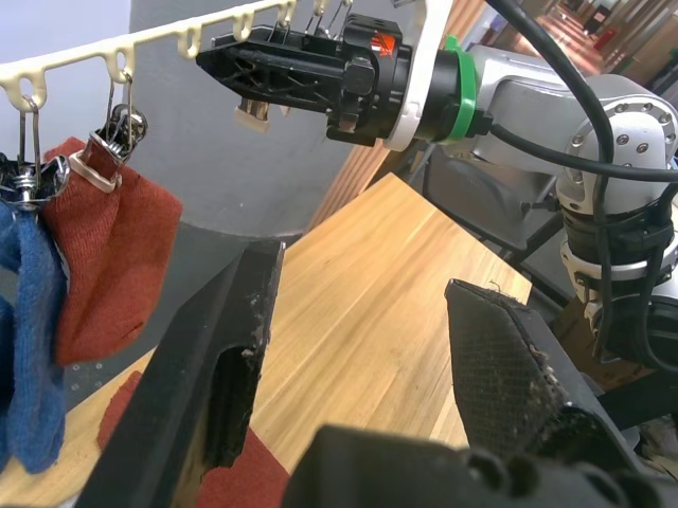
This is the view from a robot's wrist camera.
Prompt: Give me the range from the camera to the point at 226,344. I need it in meters. Answer in JSON.
Response: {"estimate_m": 0.063}

Prompt: Please report the distance between the lens and the point at 249,327. I need it in meters. Answer in JSON.
Response: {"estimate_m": 0.067}

Prompt: Measure the point at 226,344 to the point at 362,275, straight line. I need it in meters. Answer in JSON.
Response: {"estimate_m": 0.455}

Prompt: How far into the scene is the point at 362,189, counting from the camera, in meters? Answer in JSON.
Response: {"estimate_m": 0.670}

Prompt: Between the point at 538,344 and the point at 362,275, what's closest to the camera? Answer in JSON.
Response: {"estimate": "point at 538,344"}

